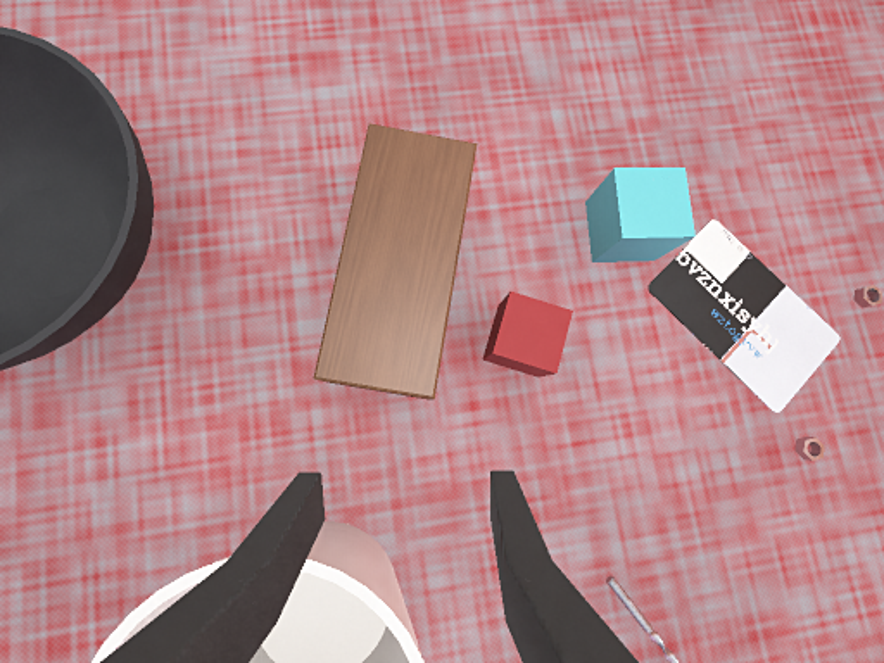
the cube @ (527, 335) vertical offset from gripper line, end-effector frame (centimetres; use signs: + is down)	-1.5
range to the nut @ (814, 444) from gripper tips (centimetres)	21.6
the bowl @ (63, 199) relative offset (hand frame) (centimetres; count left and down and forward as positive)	16.9, -7.2, 12.2
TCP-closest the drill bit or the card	drill bit
